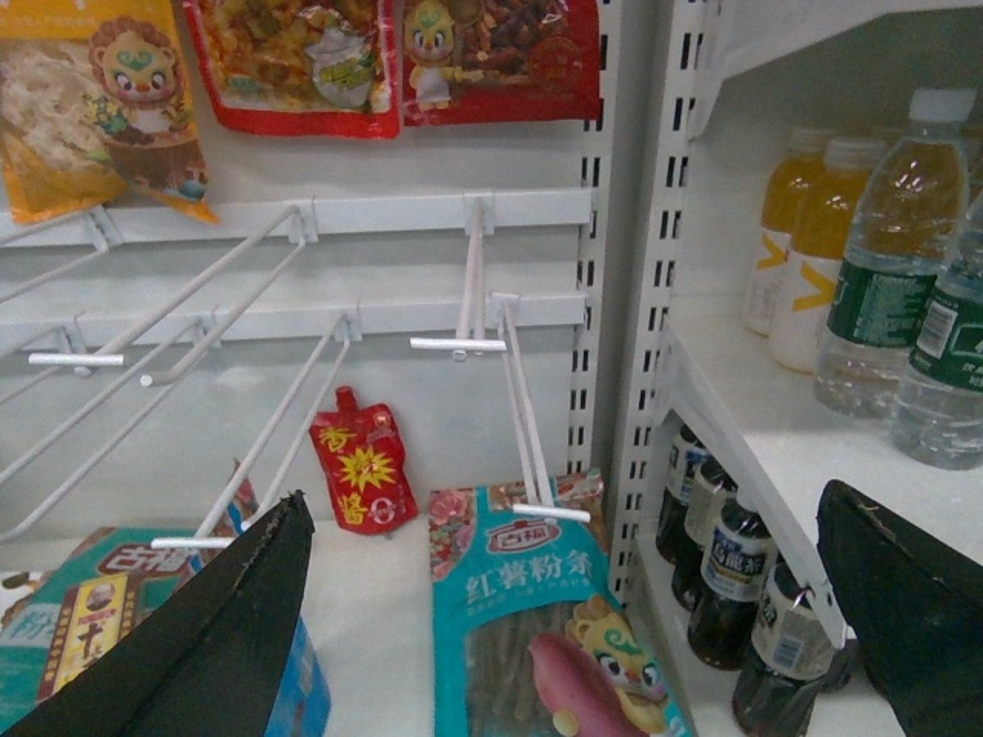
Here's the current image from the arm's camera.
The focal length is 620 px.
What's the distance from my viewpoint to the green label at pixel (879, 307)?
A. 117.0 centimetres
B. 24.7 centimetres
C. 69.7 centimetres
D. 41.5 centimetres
D
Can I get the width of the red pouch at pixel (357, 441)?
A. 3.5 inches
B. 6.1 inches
A
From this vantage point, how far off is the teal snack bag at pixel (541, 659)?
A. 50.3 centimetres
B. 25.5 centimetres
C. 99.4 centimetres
A
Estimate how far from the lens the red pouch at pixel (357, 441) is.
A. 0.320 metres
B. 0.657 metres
B
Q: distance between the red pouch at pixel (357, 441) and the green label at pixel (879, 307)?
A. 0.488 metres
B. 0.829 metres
A
